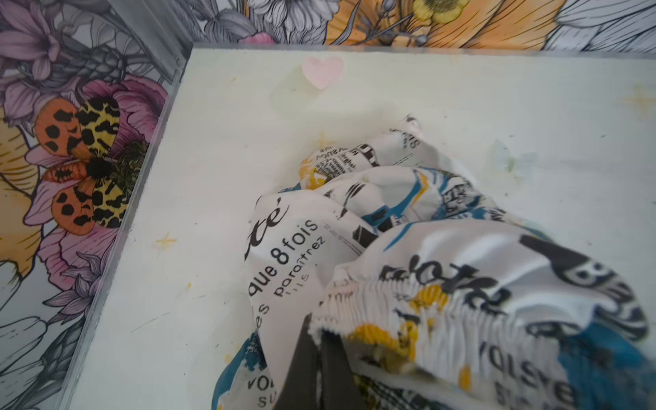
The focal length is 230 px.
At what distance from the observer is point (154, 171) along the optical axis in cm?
27.5

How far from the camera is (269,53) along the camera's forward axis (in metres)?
0.31

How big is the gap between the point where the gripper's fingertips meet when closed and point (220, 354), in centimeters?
17.0

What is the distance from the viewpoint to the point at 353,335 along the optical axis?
0.07 m

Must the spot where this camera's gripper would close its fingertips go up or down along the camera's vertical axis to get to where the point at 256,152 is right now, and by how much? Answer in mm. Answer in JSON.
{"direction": "up", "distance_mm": 100}

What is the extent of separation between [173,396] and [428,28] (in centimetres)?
45.5

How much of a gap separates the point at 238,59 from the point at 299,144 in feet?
0.50

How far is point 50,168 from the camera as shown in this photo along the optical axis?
0.23m

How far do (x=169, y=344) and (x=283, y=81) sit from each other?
0.29 meters

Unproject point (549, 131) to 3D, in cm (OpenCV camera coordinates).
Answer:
(23.6, -6.4, 23.7)

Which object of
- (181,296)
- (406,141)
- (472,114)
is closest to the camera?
(406,141)

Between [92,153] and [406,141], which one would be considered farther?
[92,153]

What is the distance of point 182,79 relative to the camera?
12.31 inches

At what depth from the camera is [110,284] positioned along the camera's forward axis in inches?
9.48

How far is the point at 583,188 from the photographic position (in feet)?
0.71

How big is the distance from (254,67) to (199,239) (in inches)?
8.45

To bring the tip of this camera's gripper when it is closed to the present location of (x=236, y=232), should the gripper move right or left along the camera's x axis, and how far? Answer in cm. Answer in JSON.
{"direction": "left", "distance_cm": 8.8}

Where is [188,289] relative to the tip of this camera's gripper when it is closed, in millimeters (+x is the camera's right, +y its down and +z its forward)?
(-132, 35, 137)

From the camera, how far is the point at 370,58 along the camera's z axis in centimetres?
28.8

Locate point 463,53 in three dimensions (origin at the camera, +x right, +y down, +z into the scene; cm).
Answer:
(17.3, -16.3, 27.8)

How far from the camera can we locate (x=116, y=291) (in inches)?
9.38

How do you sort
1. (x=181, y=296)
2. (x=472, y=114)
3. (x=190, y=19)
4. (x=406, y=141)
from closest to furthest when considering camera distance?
1. (x=406, y=141)
2. (x=181, y=296)
3. (x=472, y=114)
4. (x=190, y=19)

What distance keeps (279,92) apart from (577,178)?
0.32 m

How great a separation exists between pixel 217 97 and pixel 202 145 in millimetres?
65

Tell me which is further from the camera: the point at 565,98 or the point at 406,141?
the point at 565,98

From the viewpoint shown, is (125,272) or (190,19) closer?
(125,272)

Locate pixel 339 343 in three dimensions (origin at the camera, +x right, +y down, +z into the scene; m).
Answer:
(0.006, 0.045, 0.075)
